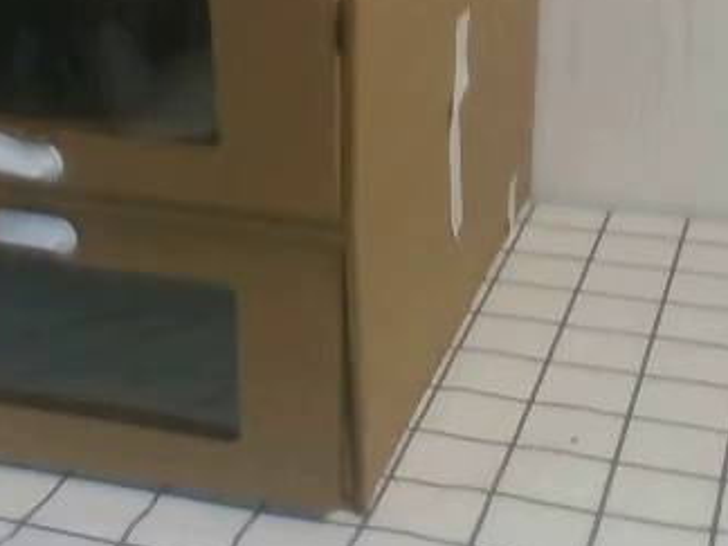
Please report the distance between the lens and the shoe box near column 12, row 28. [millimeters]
Approximately 518 millimeters.

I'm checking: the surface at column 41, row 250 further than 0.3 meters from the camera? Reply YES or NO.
YES

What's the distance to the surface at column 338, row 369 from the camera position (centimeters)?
I'd say 54.4 centimeters.

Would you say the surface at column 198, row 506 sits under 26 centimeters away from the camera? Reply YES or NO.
NO

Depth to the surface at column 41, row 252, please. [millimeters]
Looks like 562 millimeters.

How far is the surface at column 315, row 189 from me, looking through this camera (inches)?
Roughly 19.9 inches from the viewpoint.

